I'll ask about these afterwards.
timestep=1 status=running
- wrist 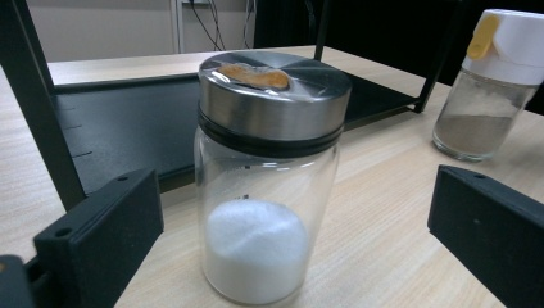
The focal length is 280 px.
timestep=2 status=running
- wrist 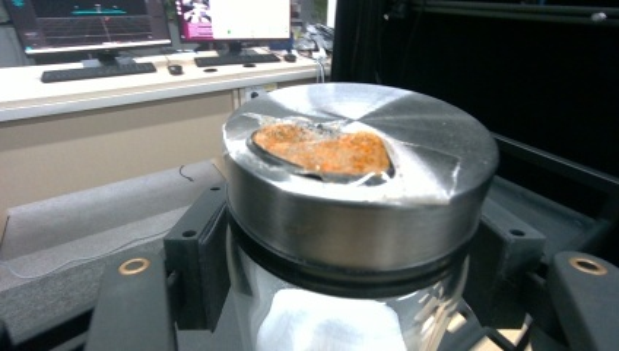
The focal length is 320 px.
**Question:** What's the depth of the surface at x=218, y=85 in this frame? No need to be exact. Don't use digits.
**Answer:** one thousand four hundred forty millimetres

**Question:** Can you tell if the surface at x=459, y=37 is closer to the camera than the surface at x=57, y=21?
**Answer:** yep

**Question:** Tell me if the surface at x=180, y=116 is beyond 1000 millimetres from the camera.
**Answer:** yep

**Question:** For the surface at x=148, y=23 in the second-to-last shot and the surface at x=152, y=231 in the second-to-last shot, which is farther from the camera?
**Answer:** the surface at x=148, y=23 in the second-to-last shot

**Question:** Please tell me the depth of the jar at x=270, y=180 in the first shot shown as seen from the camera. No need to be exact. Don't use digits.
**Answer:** ninety-five millimetres

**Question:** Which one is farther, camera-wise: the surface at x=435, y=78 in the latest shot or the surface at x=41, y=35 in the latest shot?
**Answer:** the surface at x=41, y=35 in the latest shot

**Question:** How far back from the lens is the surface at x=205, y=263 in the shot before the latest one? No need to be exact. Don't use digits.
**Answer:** one hundred thirty-four millimetres

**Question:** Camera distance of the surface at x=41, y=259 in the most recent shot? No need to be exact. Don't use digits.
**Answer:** one thousand four hundred thirty-nine millimetres

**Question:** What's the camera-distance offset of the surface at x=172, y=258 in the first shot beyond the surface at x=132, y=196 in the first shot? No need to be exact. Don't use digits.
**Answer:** seventy-seven millimetres

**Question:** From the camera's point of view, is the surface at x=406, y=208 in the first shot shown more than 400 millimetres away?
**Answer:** nope

